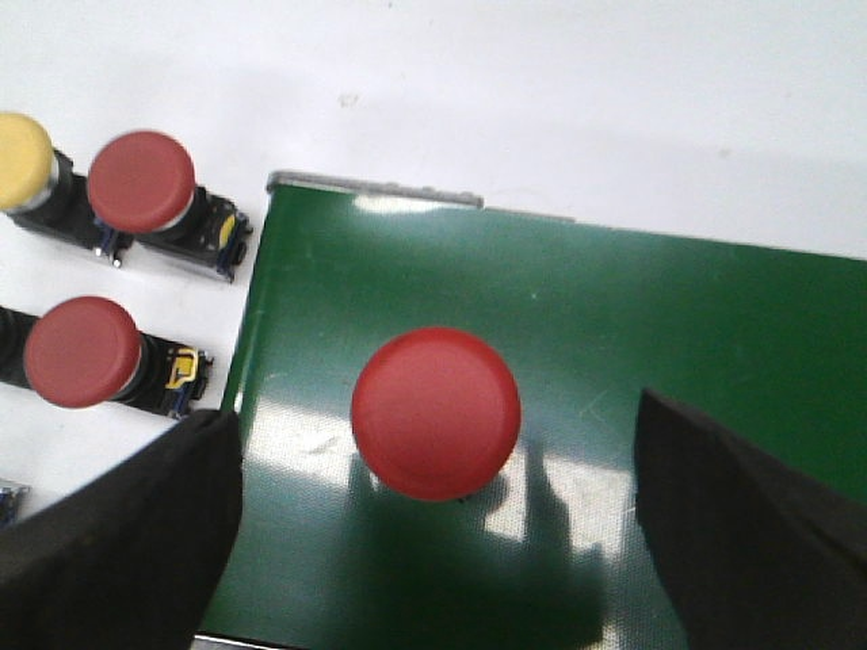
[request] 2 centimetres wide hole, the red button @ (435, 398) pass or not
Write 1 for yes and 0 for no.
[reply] 0
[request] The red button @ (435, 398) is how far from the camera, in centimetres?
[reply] 14.5 centimetres
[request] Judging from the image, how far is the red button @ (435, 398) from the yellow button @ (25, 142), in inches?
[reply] 7.6 inches
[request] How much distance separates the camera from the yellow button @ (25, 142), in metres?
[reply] 0.241 metres
